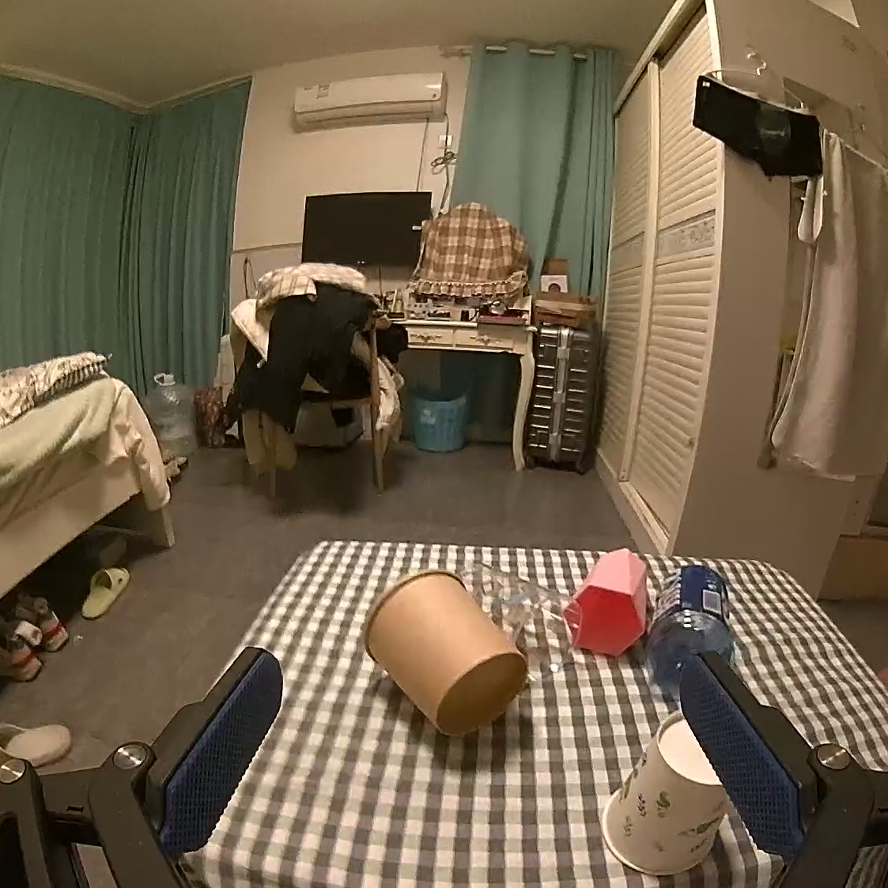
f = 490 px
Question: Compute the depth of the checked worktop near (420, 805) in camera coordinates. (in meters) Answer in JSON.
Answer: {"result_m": 0.253}

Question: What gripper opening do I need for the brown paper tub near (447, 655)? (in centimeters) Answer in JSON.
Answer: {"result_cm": 7.7}

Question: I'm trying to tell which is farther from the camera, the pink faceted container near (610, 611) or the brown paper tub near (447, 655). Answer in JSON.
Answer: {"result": "pink faceted container"}

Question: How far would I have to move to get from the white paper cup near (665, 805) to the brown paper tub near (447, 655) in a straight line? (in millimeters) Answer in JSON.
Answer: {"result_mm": 154}

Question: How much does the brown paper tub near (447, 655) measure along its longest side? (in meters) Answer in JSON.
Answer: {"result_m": 0.116}

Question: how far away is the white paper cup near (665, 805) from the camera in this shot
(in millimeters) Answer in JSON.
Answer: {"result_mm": 193}

